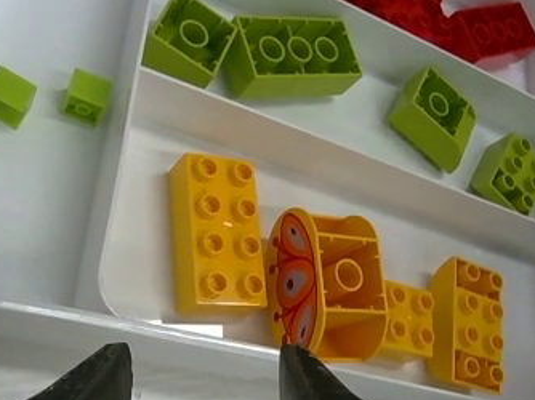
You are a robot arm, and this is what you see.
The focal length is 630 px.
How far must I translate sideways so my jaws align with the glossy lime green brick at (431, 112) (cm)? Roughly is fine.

My estimate is 11 centimetres to the right.

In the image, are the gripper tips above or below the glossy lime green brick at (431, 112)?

In the image, the gripper tips are below the glossy lime green brick at (431, 112).

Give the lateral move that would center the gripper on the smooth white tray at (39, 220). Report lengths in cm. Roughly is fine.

Something like 7 centimetres to the left.

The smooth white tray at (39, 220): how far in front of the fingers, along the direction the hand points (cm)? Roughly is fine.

Still 9 centimetres.

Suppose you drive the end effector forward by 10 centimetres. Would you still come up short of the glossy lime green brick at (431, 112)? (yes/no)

yes

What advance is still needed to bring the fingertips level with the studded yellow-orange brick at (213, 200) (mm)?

104 millimetres or so.

